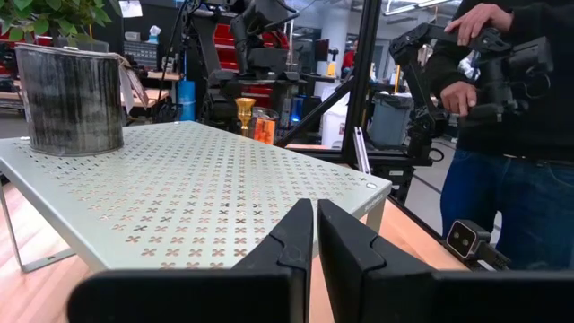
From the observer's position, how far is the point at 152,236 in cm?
15.8

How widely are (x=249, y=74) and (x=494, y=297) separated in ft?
1.850

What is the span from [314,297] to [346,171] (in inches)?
6.03

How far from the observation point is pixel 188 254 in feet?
0.479

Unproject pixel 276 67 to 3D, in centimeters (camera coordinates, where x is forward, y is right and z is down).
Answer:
(56.9, -2.5, -18.9)

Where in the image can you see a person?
[502, 135]

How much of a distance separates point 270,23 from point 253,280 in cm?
54.8

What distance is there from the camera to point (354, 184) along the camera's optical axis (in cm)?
25.9

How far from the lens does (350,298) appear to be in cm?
6.8

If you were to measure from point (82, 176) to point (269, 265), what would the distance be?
221 millimetres

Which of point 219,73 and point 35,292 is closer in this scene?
point 35,292

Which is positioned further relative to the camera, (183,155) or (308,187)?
(183,155)

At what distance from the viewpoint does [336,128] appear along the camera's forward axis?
86.8 cm

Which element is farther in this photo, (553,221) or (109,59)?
(553,221)

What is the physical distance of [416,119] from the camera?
2.805 feet

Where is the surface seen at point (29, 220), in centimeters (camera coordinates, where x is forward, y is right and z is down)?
(42.4, -38.4, 8.3)

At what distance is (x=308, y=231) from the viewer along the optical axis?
78 mm

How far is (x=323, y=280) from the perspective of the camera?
0.360 meters
